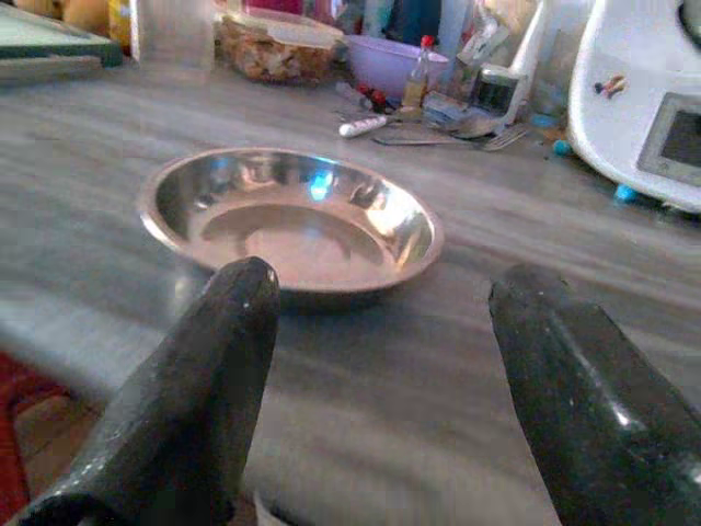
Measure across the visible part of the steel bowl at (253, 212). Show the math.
Real size ≈ 13.1 cm
Endpoints: (143, 187), (437, 255)
Size in pixels = sqrt((437 - 143)^2 + (255 - 187)^2) = 302 px
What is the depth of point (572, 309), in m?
0.075
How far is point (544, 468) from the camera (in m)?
0.075
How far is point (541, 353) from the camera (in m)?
0.074
